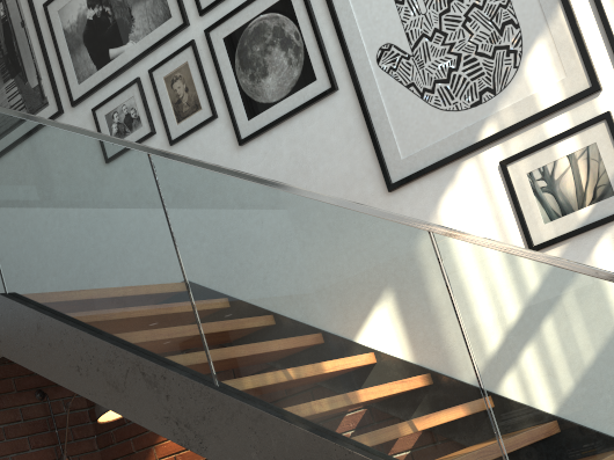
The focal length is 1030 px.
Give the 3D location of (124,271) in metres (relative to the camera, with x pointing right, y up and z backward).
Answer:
(-0.72, -0.17, -4.06)

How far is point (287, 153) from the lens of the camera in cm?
503

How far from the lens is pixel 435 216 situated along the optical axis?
14.9ft

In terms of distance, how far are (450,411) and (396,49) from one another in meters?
1.99

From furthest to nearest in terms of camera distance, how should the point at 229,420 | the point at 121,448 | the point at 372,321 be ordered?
the point at 121,448 > the point at 229,420 > the point at 372,321

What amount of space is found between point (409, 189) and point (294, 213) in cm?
118

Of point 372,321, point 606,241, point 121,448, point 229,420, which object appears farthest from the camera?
point 121,448

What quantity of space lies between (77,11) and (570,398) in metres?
3.99

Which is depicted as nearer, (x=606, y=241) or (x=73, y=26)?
(x=606, y=241)

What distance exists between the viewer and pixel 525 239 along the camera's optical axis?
426 cm

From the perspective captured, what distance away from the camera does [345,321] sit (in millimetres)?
3423

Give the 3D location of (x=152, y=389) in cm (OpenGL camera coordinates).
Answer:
(-60, -62, -392)

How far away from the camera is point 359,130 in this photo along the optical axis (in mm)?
4773

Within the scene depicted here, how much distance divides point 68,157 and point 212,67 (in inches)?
50.7

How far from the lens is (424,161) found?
4551mm

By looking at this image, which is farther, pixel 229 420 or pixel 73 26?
pixel 73 26

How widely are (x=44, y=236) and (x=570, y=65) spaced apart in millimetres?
2272

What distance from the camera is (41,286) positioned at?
4.37 meters

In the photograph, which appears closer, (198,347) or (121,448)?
(198,347)

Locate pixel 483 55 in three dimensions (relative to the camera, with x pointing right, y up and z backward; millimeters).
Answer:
(740, 729, -4378)

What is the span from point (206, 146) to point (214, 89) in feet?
0.95

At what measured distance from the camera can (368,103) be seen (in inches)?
186

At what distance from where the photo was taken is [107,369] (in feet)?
13.4
